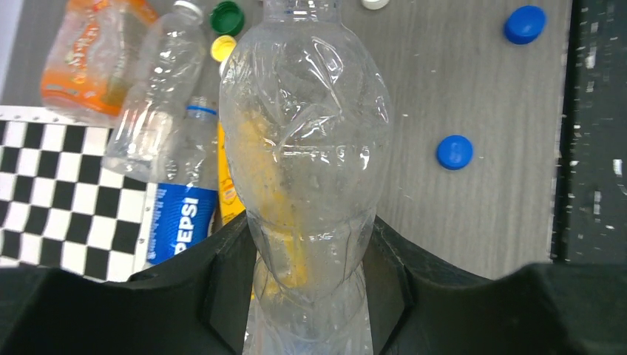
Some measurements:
**Not the length, the width: how wide is the cap at (453,153) in centimetres? A rough figure will do. Number only.**
3

**i need the depth for the cap at (453,153)
(Unit: centimetres) A rough figure will do. Number only.**
28

